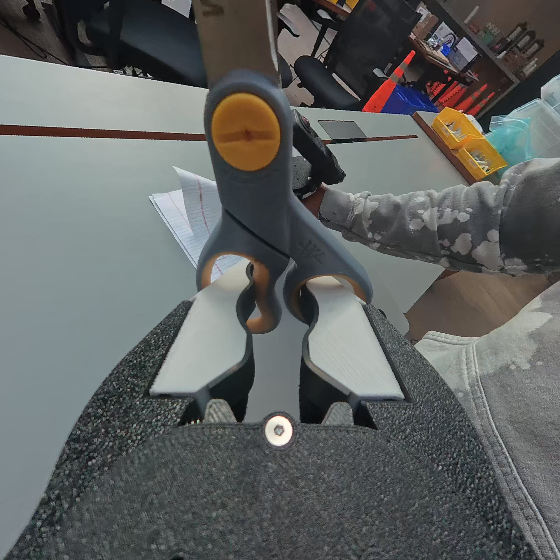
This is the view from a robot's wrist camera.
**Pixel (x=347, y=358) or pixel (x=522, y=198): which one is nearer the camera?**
pixel (x=347, y=358)

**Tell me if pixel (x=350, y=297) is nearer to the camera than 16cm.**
yep

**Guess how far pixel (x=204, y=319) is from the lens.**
around 8.7cm

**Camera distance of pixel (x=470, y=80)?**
around 412.3cm

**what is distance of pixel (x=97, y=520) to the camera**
around 4.0cm

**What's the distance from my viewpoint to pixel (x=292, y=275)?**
around 10.8cm

